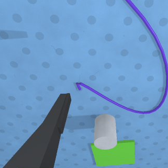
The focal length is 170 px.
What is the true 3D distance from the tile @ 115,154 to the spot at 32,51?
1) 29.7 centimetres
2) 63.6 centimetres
1)
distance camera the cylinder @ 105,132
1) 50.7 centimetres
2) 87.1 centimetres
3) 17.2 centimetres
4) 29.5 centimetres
4)
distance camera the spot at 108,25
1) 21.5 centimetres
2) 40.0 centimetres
1)
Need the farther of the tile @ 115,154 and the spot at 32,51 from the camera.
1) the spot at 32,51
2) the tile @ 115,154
2)
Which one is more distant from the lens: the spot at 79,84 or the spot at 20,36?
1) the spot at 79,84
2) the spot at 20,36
1)
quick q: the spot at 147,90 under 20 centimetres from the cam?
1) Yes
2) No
2)
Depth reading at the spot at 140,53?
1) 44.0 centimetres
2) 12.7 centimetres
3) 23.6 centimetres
3)
